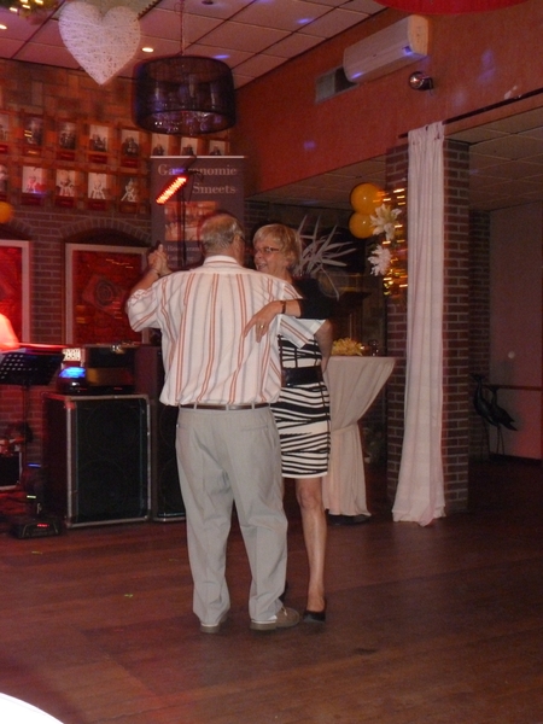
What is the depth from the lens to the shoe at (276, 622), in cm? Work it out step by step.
Edge pixels: (250, 629), (298, 613)
Actual size across the view ≈ 21.5 cm
Size in pixels = √((298 − 250)² + (629 − 613)²) = 51 px
Focal length ≈ 860 px
Distance from the camera = focal length × actual size / size in pixels = 860 × 21.5 / 51 = 362.5 cm
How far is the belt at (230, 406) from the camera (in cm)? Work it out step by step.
Edge pixels: (180, 407), (269, 406)
Actual size across the view ≈ 38.1 cm
Size in pixels = √((269 − 180)² + (407 − 406)²) = 89 px
Distance from the camera = focal length × actual size / size in pixels = 860 × 38.1 / 89 = 368.2 cm
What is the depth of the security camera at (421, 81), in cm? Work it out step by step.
Edge pixels: (408, 81), (433, 81)
Actual size across the view ≈ 17.4 cm
Size in pixels = 433 − 408 = 25 px
Distance from the camera = focal length × actual size / size in pixels = 860 × 17.4 / 25 = 598.6 cm
